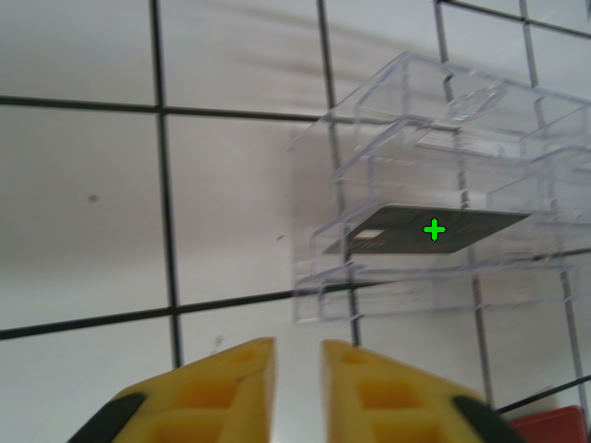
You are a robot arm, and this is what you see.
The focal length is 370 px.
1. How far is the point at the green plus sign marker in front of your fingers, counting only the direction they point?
83 millimeters
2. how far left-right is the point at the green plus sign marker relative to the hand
64 millimeters to the right
